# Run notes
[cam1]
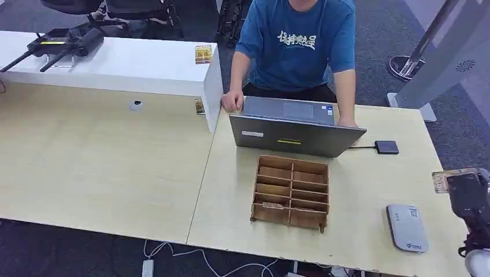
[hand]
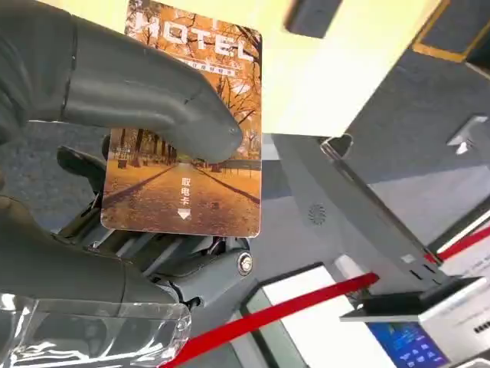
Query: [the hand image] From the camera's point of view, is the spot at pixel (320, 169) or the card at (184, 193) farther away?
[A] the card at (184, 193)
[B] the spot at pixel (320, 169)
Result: B
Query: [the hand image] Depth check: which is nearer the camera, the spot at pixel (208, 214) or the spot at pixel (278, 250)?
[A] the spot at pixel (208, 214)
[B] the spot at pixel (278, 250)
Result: A
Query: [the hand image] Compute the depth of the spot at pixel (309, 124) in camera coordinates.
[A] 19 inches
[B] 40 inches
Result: A
